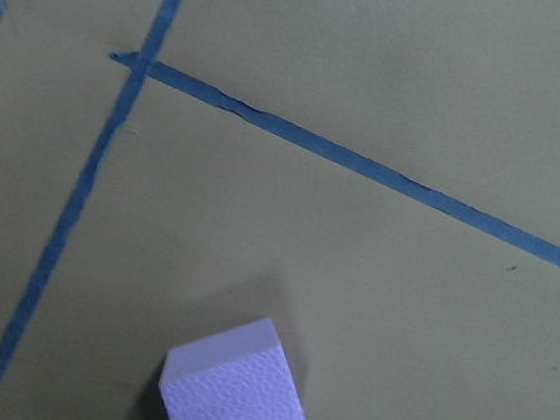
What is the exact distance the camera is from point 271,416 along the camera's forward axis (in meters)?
0.291

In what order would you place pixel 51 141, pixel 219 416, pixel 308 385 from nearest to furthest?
pixel 219 416
pixel 51 141
pixel 308 385

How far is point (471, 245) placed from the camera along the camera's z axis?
0.358m

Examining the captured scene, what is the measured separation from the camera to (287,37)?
0.339m

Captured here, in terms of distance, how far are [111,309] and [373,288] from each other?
0.491 ft

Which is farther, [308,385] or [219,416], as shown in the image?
[308,385]

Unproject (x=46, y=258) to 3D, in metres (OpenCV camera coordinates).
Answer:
(-0.131, 0.027, 0.334)

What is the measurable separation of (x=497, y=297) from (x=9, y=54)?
310mm

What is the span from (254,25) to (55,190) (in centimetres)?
14.5

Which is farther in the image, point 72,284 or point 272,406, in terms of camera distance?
point 72,284

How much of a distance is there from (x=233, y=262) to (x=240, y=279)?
10 mm

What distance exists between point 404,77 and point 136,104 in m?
0.153

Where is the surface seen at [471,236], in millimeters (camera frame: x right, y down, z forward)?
(110, 15, 357)

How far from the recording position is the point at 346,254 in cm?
35.1

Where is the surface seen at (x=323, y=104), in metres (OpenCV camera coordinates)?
(0.025, -0.060, 0.344)

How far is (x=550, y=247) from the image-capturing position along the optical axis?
363 mm

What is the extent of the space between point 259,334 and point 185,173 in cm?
9.8

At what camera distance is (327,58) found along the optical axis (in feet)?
1.124

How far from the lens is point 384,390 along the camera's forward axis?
1.173ft

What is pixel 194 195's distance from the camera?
0.340 metres

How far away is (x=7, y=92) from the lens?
0.326 m

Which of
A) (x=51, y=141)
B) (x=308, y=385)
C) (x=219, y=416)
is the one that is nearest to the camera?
(x=219, y=416)
